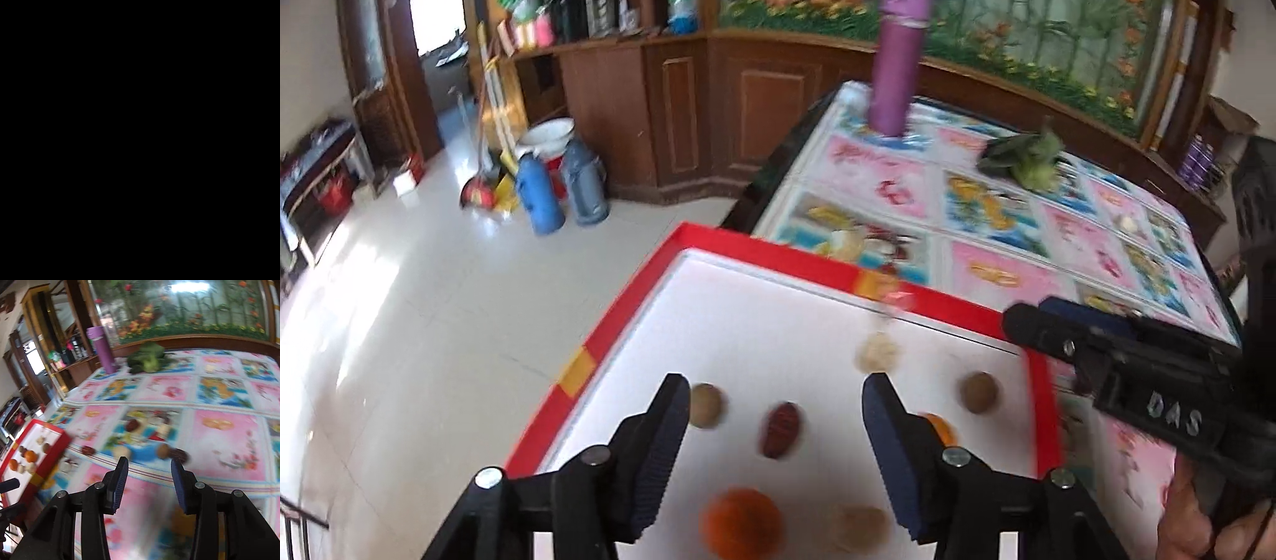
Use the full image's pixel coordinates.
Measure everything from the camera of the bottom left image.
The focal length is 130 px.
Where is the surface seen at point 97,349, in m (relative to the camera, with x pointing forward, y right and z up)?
(0.472, -0.177, 0.290)

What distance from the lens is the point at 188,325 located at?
0.949 m

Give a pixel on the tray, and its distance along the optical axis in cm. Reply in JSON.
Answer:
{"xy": [50, 459], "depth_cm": 21.8}

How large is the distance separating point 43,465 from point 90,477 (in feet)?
0.368

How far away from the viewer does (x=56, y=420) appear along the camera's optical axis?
1.206 feet

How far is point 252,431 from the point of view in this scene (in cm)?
15.9

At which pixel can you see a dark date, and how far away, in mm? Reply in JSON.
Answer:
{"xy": [179, 452], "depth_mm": 164}

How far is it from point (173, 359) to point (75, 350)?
166.1cm

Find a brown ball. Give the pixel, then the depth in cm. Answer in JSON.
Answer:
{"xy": [162, 450], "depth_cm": 17.2}

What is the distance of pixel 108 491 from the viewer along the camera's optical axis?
0.071 m

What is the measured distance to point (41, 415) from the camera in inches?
103.97

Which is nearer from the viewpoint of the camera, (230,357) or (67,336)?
(230,357)

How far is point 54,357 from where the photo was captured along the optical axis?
150.6cm

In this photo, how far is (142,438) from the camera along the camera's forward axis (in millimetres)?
222

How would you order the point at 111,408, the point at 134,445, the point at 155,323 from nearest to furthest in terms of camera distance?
1. the point at 134,445
2. the point at 111,408
3. the point at 155,323

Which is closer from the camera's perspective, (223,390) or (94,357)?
(223,390)

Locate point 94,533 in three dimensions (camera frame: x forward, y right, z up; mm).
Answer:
(40, -22, -50)

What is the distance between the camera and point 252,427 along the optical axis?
0.165 meters

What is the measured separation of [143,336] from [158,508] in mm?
1402

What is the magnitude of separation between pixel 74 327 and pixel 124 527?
2259mm
